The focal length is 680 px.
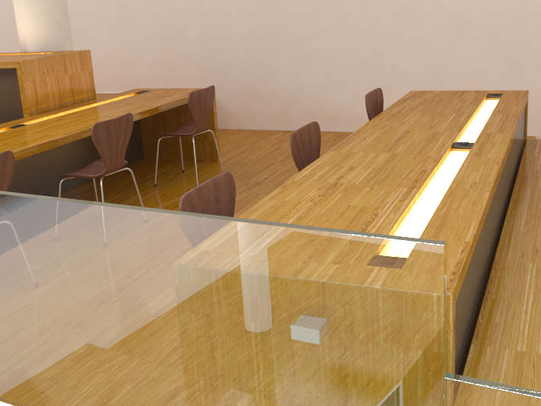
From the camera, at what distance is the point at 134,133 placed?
225 inches

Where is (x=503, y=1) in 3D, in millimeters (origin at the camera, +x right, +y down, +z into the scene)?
(1930, -1667, 5573)

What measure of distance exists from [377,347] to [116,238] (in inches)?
30.8

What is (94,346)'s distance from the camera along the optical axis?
6.82ft

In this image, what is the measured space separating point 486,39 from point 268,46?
2014 mm

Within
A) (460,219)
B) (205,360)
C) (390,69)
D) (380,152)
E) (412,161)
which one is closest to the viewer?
(205,360)

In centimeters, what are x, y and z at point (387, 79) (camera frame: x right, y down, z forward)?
(106, -112, 614)

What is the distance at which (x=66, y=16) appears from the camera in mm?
5548

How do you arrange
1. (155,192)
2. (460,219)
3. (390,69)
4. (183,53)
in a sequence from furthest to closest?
1. (183,53)
2. (390,69)
3. (155,192)
4. (460,219)

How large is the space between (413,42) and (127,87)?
3.12m

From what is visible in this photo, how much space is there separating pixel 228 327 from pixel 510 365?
776mm

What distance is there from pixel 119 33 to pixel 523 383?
6.21 metres

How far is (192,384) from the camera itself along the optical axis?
1.93m

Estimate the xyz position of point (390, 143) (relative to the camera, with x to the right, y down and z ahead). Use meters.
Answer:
(0.56, -0.28, 3.16)

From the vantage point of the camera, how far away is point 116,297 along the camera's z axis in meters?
1.97

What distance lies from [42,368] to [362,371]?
1.13 metres

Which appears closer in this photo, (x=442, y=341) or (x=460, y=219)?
(x=442, y=341)

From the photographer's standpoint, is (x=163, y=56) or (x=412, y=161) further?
(x=163, y=56)

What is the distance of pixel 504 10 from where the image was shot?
220 inches

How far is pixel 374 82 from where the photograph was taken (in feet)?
20.3

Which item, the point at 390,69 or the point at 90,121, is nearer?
the point at 90,121

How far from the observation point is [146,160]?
581 centimetres

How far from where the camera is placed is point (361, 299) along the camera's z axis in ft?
5.23
